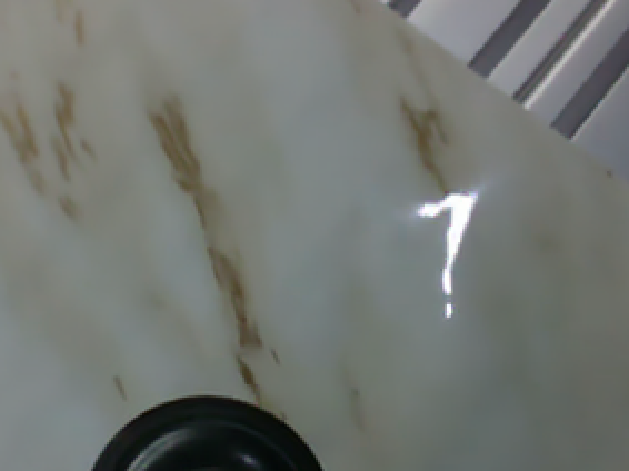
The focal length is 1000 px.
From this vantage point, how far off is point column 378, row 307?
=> 37.6 centimeters
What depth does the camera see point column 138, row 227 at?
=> 37.0 centimeters
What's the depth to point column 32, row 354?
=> 35.3 centimeters
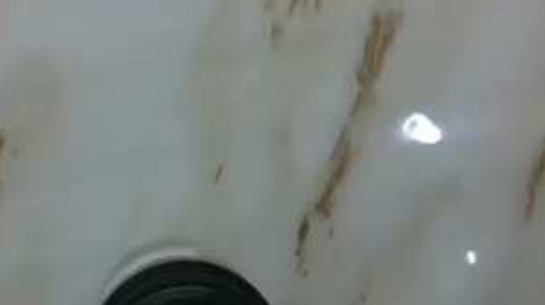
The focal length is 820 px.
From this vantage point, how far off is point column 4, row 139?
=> 36.4 centimeters
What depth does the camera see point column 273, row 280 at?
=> 38.2 centimeters
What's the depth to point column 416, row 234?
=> 39.3 centimeters
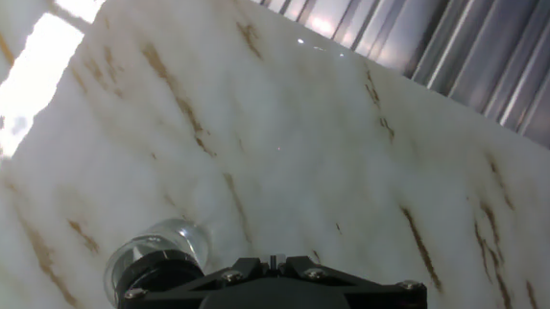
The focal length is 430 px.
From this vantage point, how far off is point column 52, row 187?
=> 43.3 centimeters
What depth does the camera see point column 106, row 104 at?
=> 43.4 centimeters
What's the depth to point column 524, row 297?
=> 42.6 centimeters
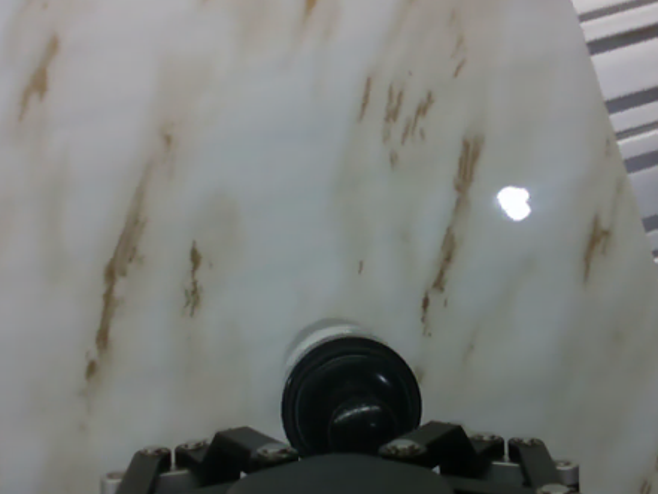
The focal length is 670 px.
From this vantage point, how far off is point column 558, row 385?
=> 42.8 centimeters
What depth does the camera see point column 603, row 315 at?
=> 43.1 centimeters
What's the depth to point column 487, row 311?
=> 42.6 centimeters
